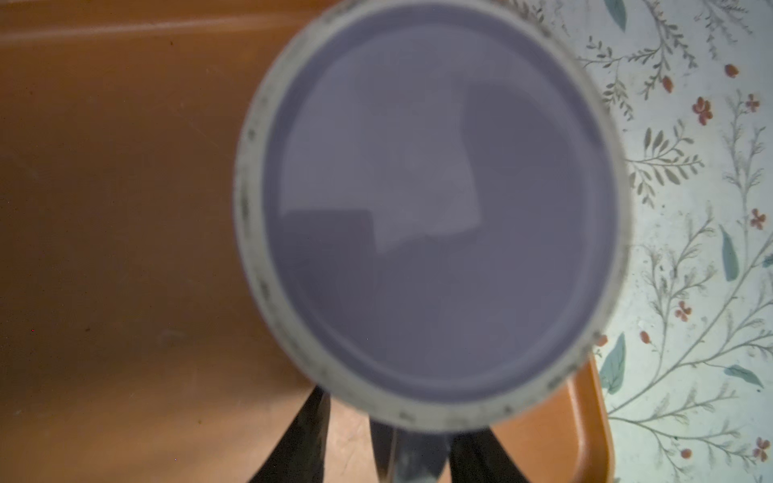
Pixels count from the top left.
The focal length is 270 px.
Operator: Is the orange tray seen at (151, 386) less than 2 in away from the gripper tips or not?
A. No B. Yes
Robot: A
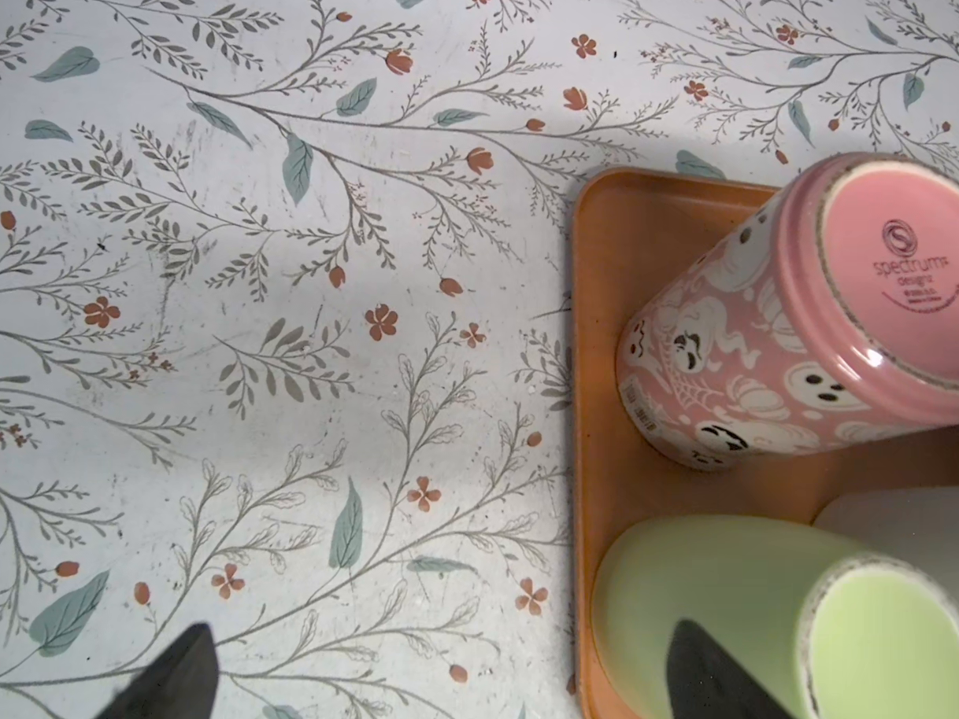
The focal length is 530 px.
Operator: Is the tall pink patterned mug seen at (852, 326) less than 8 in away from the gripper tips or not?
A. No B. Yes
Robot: B
